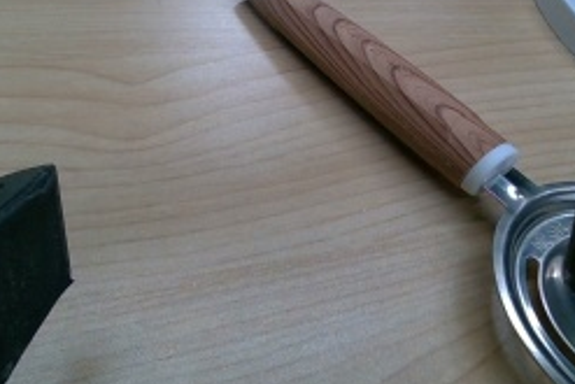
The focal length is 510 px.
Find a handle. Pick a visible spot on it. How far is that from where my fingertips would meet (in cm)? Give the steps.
Where the fingertips would meet: at (308, 183), depth ≈ 11.2 cm
Handle: at (436, 124), depth ≈ 14.4 cm
Ahead = object depth - fingertip depth = 14.4 - 11.2 = 3.2 cm
Right of the fingertips ≈ 4.0 cm
Down from the fingertips ≈ -1.6 cm
Straight-line distance = √(ahead² + right² + down²) = √(3.2² + 4.0² + (-1.6)²) = 5.4 cm
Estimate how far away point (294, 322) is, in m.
0.120
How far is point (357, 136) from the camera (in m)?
0.163
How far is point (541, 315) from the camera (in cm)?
12.2
